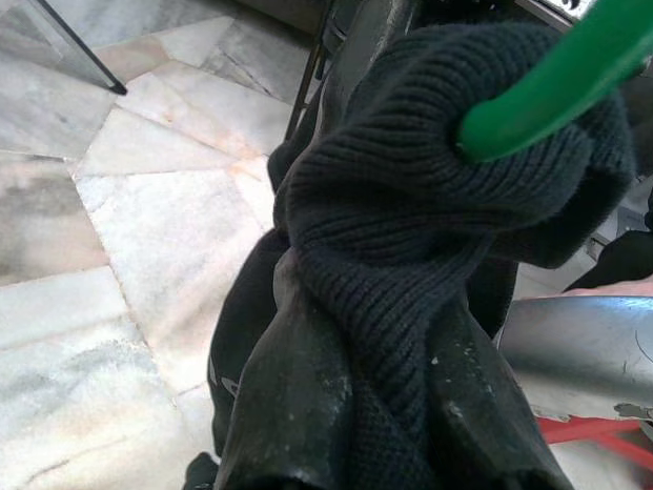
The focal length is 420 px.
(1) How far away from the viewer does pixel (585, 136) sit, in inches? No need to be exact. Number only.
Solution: 3
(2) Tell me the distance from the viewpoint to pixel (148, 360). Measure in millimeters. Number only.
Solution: 777
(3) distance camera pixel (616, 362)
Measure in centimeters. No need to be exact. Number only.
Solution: 26
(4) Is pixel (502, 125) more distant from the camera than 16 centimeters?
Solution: No
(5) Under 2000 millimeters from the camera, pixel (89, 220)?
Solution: Yes
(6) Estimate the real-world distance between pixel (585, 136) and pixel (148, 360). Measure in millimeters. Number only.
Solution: 835
